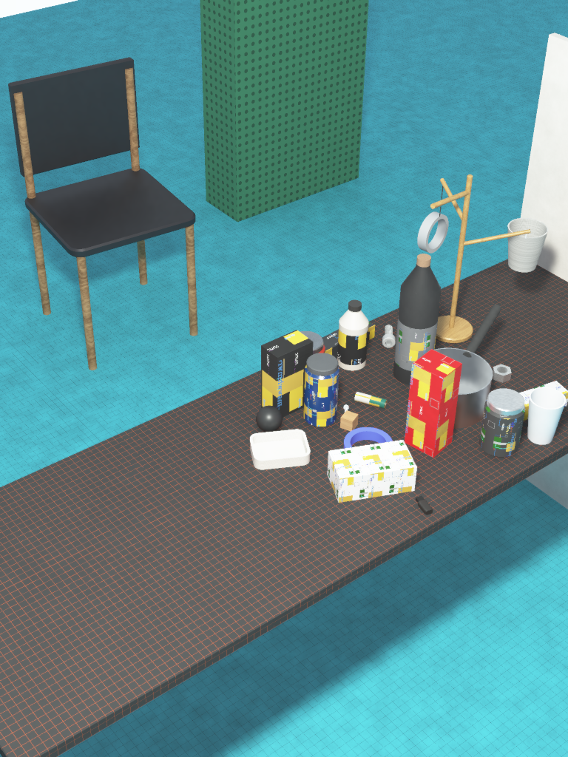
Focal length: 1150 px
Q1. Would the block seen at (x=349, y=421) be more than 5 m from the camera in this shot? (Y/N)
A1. N

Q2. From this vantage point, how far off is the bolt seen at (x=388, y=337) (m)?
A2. 2.70 m

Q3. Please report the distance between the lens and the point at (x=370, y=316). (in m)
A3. 4.07 m

